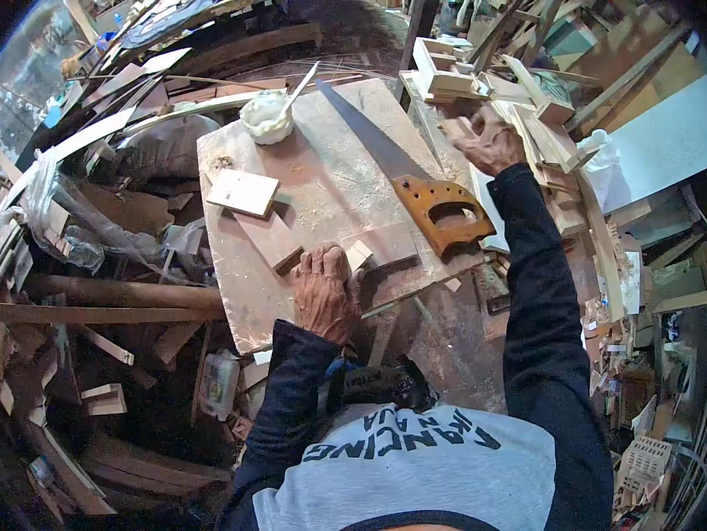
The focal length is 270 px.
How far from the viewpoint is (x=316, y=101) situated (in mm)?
459

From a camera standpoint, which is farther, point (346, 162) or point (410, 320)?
point (410, 320)

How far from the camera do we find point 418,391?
1.416ft

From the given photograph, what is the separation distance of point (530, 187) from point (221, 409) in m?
1.515

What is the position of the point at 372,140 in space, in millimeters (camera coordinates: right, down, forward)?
(33, -215, 433)

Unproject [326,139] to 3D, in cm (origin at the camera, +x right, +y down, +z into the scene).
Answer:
(-4.6, -21.7, 43.3)

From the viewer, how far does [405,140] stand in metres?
0.433

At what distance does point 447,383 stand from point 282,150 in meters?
1.327

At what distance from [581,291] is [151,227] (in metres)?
1.438

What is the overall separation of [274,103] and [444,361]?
134.1 centimetres

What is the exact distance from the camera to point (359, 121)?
44.5 cm

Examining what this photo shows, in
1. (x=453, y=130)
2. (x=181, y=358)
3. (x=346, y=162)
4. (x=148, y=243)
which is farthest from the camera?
(x=181, y=358)

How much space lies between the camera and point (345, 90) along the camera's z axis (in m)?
0.465

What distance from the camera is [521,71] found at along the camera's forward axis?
1.542 ft

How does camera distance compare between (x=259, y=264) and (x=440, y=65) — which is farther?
(x=440, y=65)

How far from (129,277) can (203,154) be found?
755 millimetres

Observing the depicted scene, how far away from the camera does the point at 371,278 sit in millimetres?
366

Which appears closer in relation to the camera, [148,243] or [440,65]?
[440,65]

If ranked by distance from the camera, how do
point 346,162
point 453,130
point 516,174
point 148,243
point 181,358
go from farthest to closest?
point 181,358
point 148,243
point 346,162
point 453,130
point 516,174

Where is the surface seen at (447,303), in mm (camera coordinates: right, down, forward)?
(491, 198, 1354)

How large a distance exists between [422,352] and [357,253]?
108.9 cm

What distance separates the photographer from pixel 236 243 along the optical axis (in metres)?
0.390

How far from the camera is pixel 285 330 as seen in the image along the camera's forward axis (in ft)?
1.075
